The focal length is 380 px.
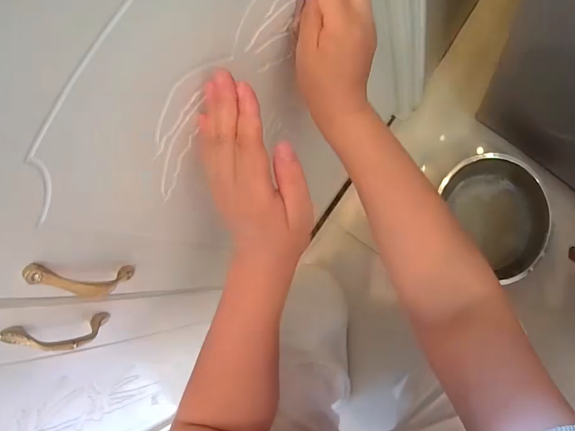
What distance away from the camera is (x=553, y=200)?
703 mm

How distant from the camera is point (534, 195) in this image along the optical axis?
0.668 metres

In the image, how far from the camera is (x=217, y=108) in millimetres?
257

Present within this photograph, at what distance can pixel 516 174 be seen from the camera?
2.263 ft

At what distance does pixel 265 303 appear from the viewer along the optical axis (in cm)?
32.4

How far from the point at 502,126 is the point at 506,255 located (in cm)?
28.9

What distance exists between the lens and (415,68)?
638 mm

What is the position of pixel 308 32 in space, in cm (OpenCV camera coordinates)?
(1.7, -14.6, 28.1)

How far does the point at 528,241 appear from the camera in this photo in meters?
0.682

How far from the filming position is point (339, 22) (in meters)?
0.269

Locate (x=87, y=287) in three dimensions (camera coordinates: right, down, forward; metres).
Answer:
(-0.154, 0.056, 0.263)

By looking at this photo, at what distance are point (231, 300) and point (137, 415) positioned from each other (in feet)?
1.500

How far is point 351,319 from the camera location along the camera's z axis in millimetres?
824

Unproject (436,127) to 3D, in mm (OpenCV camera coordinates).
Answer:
(338, -199, 807)
